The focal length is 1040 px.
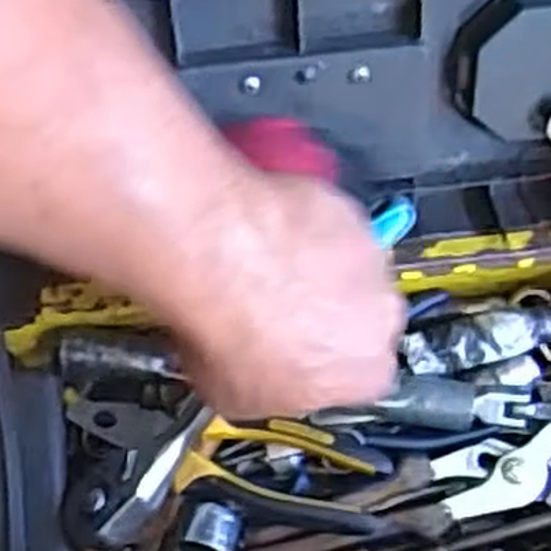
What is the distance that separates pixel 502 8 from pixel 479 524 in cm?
27.4

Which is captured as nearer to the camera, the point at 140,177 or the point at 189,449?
the point at 140,177

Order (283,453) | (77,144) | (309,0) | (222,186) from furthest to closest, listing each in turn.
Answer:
(283,453) → (309,0) → (222,186) → (77,144)

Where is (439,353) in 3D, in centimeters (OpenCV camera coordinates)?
(9.0, 4.3, 57.2)

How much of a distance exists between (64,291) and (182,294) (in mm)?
218

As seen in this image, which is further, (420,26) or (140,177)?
(420,26)

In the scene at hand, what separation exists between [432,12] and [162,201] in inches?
9.70

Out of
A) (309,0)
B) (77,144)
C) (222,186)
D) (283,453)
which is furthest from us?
(283,453)

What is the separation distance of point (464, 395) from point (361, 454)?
6.6 cm

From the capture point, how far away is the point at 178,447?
542 millimetres

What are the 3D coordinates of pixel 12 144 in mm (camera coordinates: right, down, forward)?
(-72, -36, 288)

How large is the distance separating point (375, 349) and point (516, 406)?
0.625ft

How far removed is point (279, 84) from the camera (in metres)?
0.53

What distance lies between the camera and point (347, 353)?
0.40 m

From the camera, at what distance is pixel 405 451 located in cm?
57.8

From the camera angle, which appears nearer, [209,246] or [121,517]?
[209,246]

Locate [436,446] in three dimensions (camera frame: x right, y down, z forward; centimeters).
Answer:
(9.0, 9.6, 58.0)

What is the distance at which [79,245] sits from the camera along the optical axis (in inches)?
12.91

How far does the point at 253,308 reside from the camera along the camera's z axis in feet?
1.20

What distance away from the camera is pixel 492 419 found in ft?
1.88

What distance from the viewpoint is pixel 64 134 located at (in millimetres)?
298

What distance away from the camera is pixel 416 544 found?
564 millimetres

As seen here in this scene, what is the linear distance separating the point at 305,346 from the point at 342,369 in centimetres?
2.3
